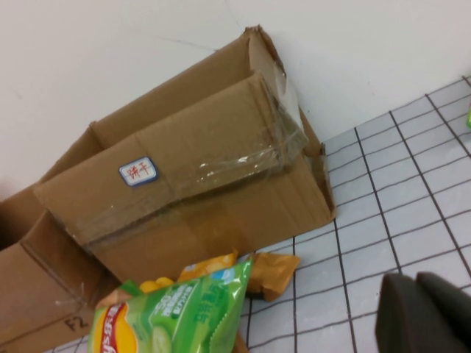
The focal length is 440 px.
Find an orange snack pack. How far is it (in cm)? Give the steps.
Position in the image: (224, 259)
Opposite edges: (179, 276), (236, 257)
Span in pixels = sqrt((236 - 179)^2 + (276 - 257)^2) = 60 px
Actual span ≈ 6.5 cm
Distance from the camera = focal length * actual span / span in pixels = 440 * 6.5 / 60 = 47.7 cm
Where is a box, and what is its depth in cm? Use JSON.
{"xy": [207, 168], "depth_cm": 41.8}
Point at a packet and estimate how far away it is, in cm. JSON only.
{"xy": [190, 316], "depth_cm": 30.9}
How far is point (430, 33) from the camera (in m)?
0.531
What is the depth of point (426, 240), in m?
0.381
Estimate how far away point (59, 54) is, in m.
0.583
